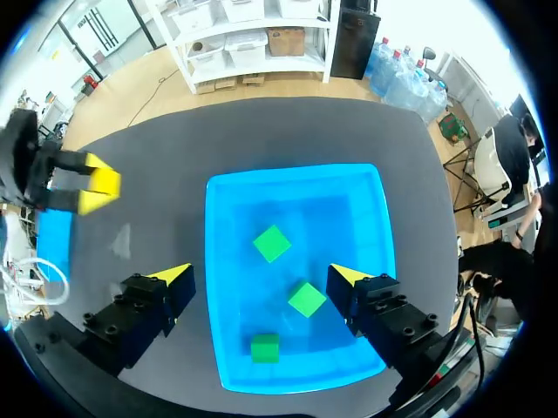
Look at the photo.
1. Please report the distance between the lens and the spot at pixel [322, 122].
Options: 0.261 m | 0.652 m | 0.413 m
0.261 m
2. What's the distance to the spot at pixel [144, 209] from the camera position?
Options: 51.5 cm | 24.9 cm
24.9 cm
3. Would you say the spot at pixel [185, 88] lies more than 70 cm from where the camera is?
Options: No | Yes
Yes
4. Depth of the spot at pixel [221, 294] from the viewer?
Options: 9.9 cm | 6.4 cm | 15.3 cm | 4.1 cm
15.3 cm
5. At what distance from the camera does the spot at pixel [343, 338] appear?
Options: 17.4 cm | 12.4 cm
17.4 cm
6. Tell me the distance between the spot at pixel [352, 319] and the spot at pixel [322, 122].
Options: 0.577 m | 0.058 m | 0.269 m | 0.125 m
0.269 m
